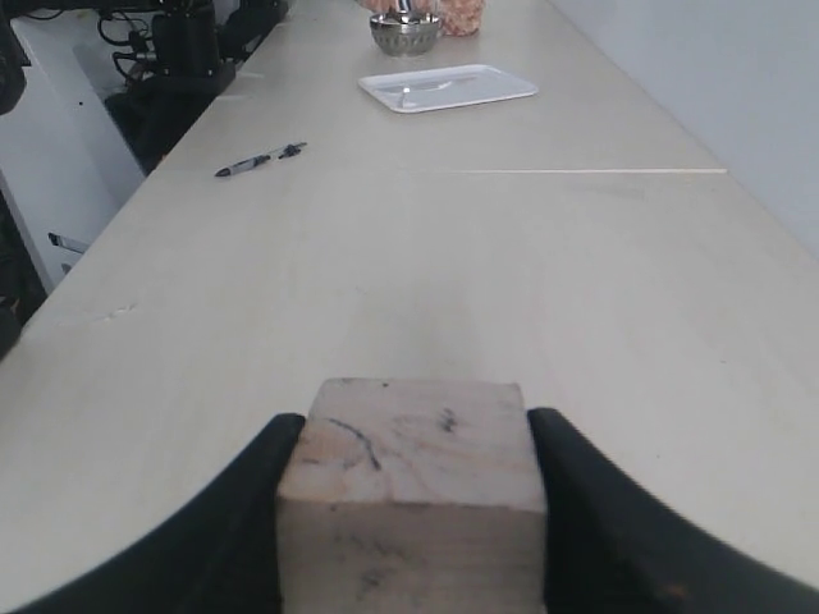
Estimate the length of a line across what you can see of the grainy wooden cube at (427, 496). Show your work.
Real size ≈ 3.6 cm
Edge pixels: (278, 496), (544, 496)
Apparent size = 544 - 278 = 266 px
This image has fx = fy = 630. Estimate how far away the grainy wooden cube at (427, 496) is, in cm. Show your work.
Distance = focal length · real size / apparent size = 630 · 3.6 / 266 = 8.5 cm
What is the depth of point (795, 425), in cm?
42.2
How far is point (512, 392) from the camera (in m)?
0.12
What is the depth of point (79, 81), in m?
1.17
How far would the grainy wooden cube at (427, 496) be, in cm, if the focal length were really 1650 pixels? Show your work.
Distance = focal length · real size / apparent size = 1650 · 3.6 / 266 = 22.3 cm
